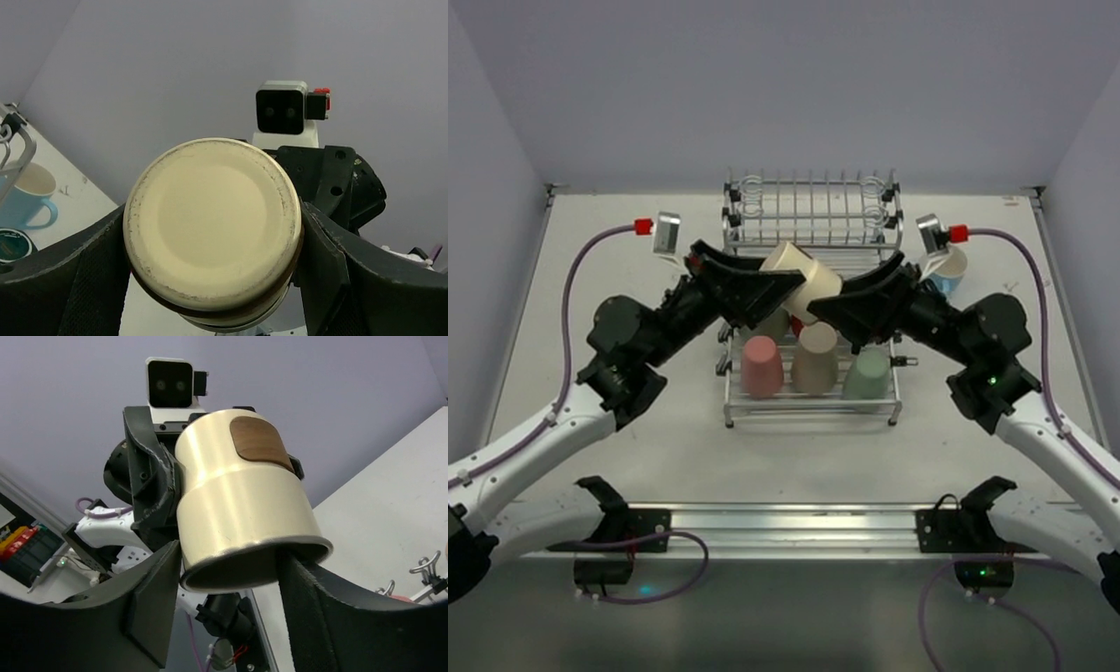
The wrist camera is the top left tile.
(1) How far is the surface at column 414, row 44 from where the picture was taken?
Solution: 0.668 m
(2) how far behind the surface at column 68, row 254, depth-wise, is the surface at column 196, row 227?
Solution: 0.028 m
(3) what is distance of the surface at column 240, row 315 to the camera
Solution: 0.112 m
